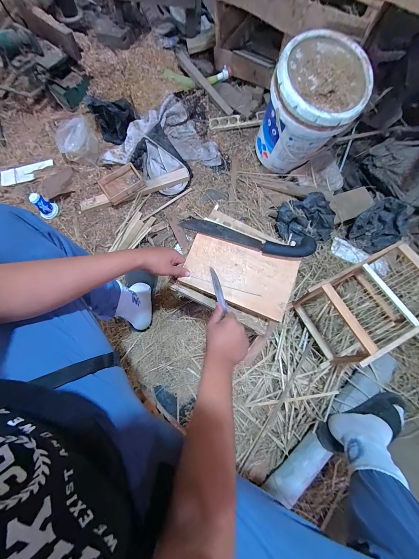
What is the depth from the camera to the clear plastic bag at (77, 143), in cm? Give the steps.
Opposite edges: (82, 115), (82, 165)
Real size across the line of sight ~ 20.8 cm
Apparent size = 165 - 115 = 50 px
Focal length ~ 220 px
Distance = focal length * real size / apparent size = 220 * 20.8 / 50 = 91.5 cm
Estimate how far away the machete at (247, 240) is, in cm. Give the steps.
Opposite edges: (181, 226), (316, 248)
Real size across the line of sight ~ 36.3 cm
Apparent size = sqrt((316 - 181)**2 + (248 - 226)**2) = 137 px
Distance = focal length * real size / apparent size = 220 * 36.3 / 137 = 58.3 cm
